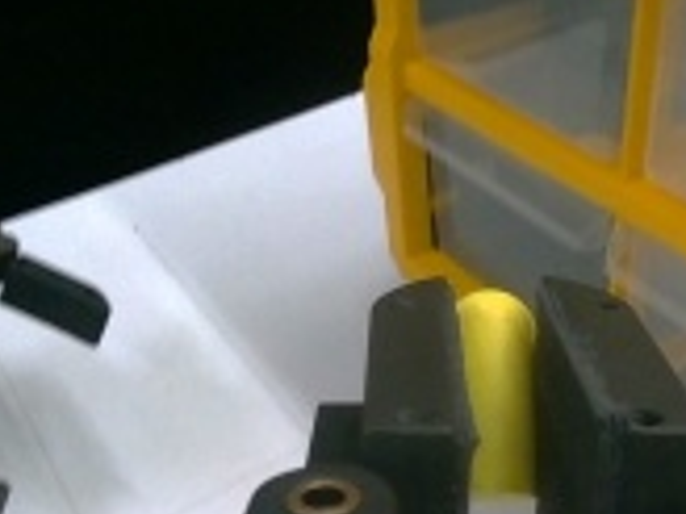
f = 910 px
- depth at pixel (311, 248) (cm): 47.6
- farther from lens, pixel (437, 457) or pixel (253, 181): pixel (253, 181)
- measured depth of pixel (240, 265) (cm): 47.2
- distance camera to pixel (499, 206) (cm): 36.8
